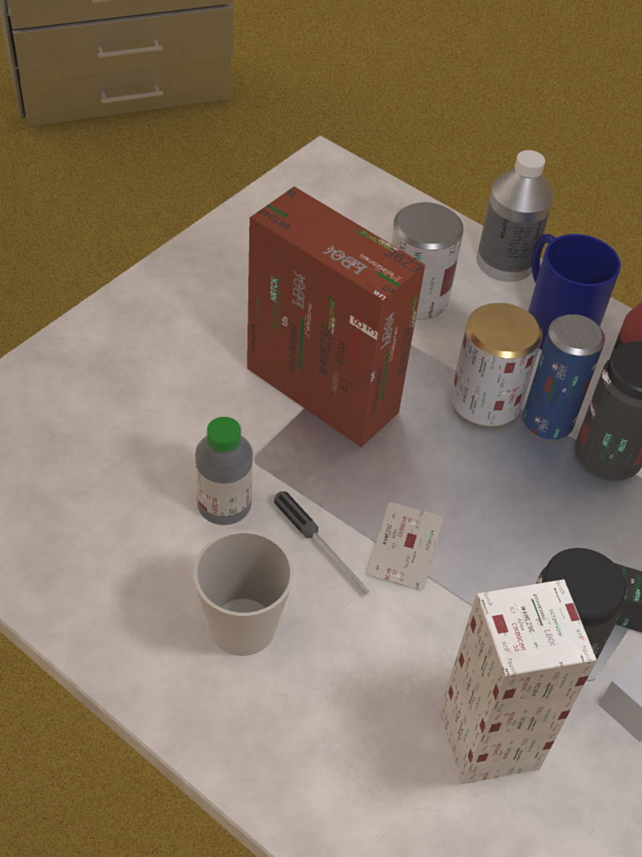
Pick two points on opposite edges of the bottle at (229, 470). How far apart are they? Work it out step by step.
Physical size ~ 5.0 cm
Edge pixels: (196, 470), (252, 470)
Size in pixels = 252 - 196 = 56 px
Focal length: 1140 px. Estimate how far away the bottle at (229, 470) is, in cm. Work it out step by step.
Distance = focal length * physical size / size in pixels = 1140 * 5.0 / 56 = 101.8 cm
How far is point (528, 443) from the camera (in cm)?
115.4
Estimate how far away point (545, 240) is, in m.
1.228
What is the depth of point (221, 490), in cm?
102.9
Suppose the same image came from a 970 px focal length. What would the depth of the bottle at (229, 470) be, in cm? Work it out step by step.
Distance = focal length * physical size / size in pixels = 970 * 5.0 / 56 = 86.6 cm
